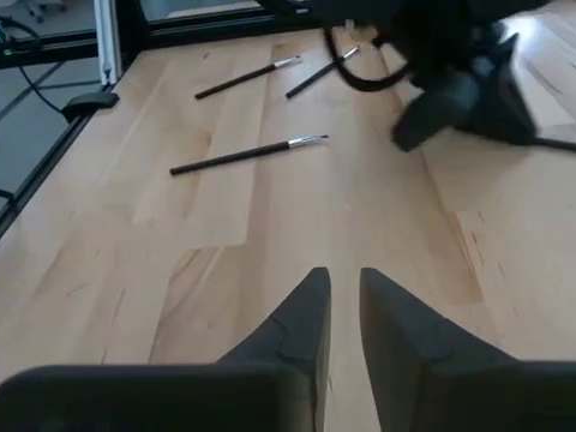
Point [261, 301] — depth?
23 cm
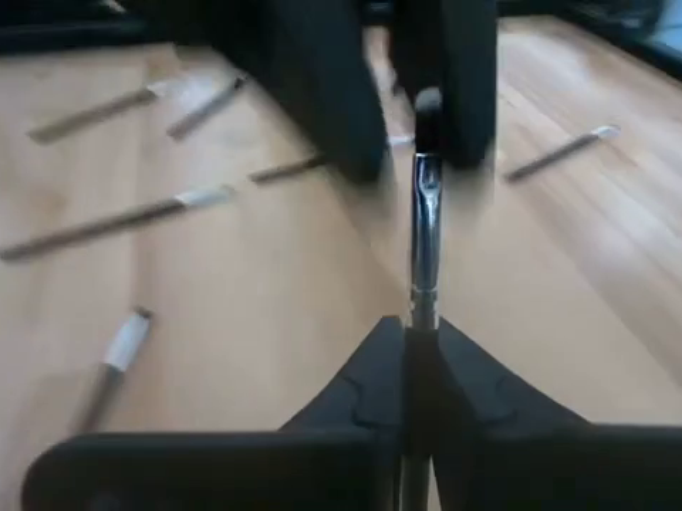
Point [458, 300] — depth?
25 cm
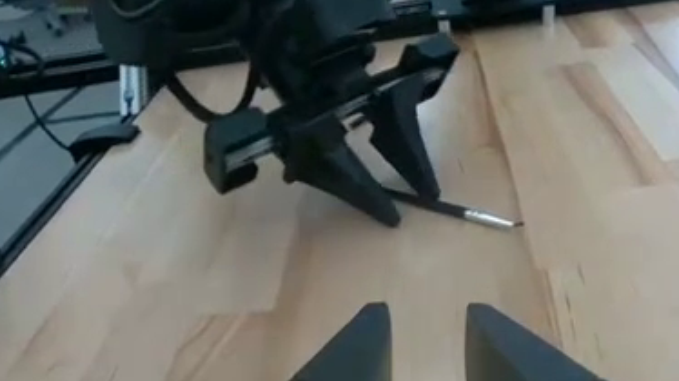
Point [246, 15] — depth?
36 cm
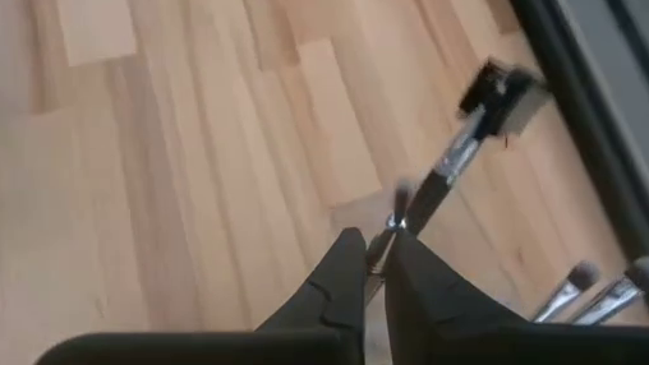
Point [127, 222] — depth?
23 cm
